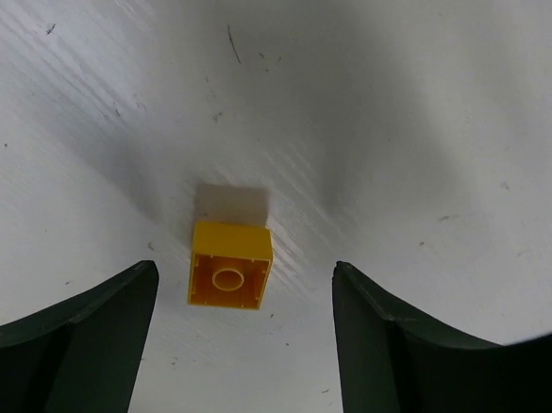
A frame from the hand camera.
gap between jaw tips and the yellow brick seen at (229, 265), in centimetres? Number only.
0.4
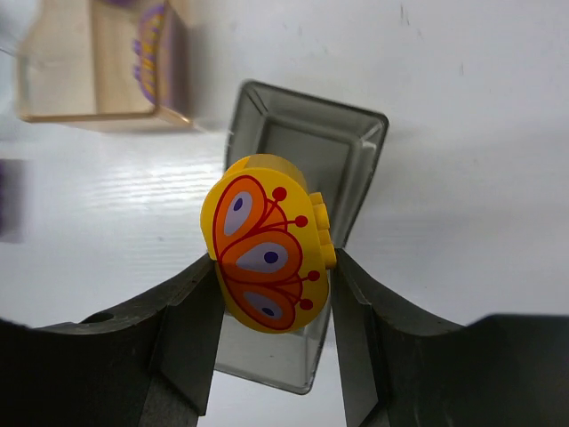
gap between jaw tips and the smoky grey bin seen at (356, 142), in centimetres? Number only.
12.5
